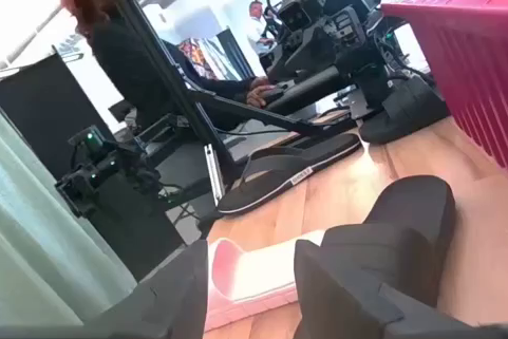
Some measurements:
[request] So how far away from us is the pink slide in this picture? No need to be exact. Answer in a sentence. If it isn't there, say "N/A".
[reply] The range from the camera to the pink slide is 0.41 m.
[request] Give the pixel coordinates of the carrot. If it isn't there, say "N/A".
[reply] N/A
